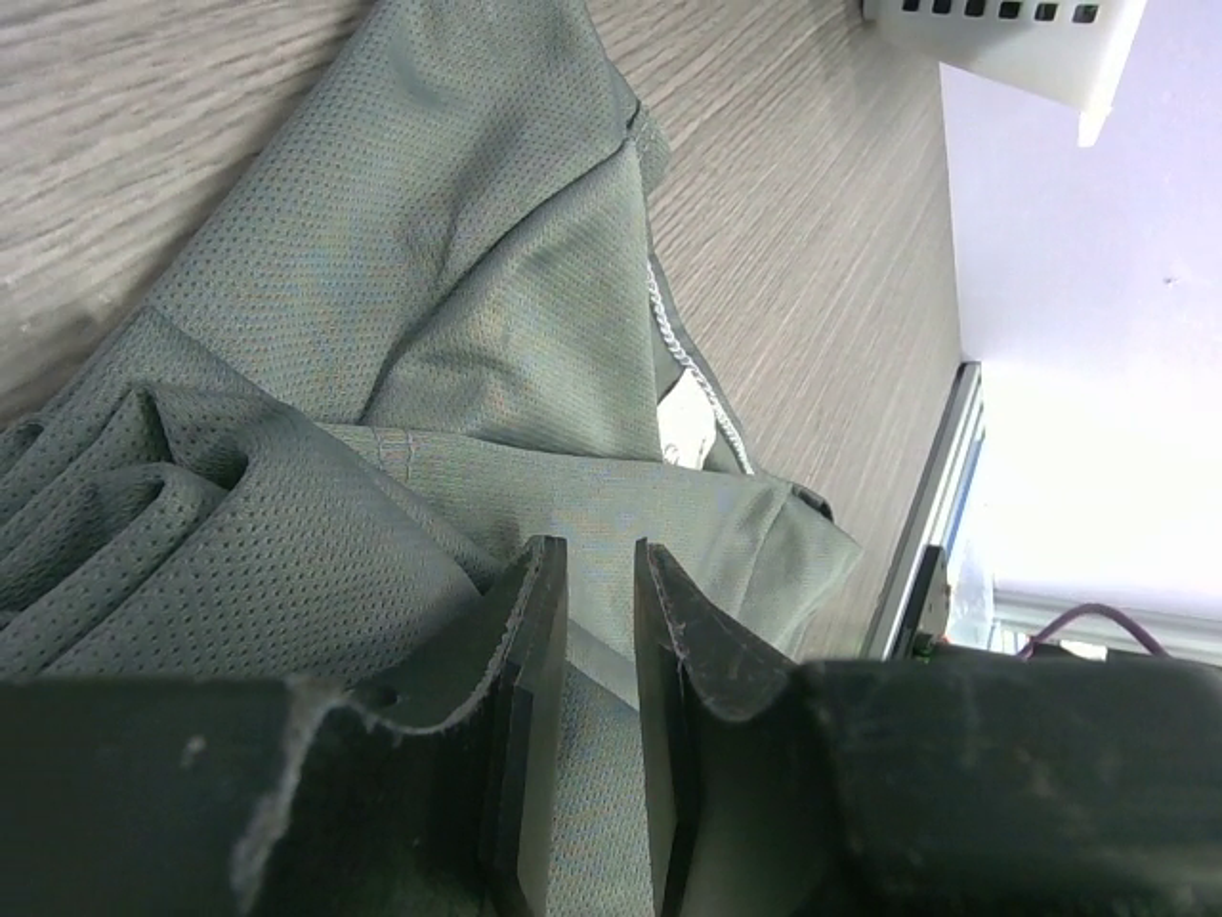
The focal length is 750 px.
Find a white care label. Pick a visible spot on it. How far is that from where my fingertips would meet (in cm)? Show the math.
Where the fingertips would meet: at (596, 555), depth ~ 14.9 cm
White care label: at (684, 411), depth ~ 22.0 cm
Forward = object depth - fingertip depth = 22.0 - 14.9 = 7.1 cm
Right of the fingertips ~ 2.4 cm
Down from the fingertips ~ -3.3 cm
Total distance = sqrt(forward**2 + right**2 + down**2) = sqrt(7.1**2 + 2.4**2 + (-3.3)**2) = 8.2 cm
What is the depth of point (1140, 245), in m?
0.523
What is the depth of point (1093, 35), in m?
0.282
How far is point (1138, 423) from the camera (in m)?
0.617
